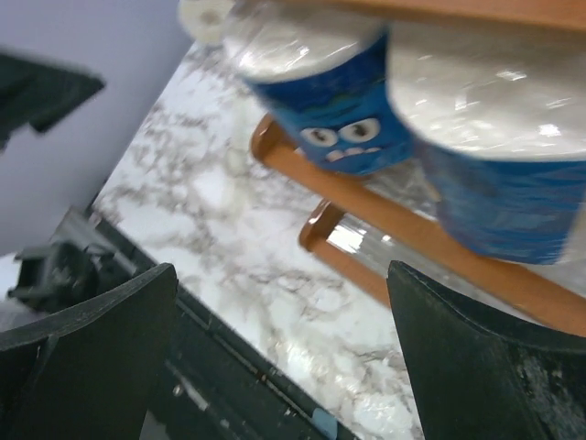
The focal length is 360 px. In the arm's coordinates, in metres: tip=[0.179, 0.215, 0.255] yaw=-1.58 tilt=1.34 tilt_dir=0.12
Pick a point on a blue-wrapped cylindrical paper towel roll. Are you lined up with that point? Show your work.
Blue-wrapped cylindrical paper towel roll: pixel (312, 61)
Spot straight below the gripper: (408, 336)
Gap right in the picture ≈ 0.026 m, after correcting for the viewing angle (in raw pixels, the point is left of the landing spot)
Gap up in the picture ≈ 0.087 m
Picture right, in the arm's axes = (cos(yaw), sin(yaw)) = (cos(-1.58), sin(-1.58)) = (-0.009, -1.000)
Picture up, in the arm's axes = (-sin(yaw), cos(yaw)) = (1.000, -0.009)
Move = gap right × picture right + gap up × picture up = 0.026 × (-0.009, -1.000) + 0.087 × (1.000, -0.009) = (0.087, -0.027) m
Target = tip + move = (0.179, 0.215) + (0.087, -0.027) = (0.266, 0.188) m
Distance to move = √(0.087² + (-0.027)²) = 0.091 m
Lined up (within 0.02 m)? 0.091 ≥ 0.02, so no
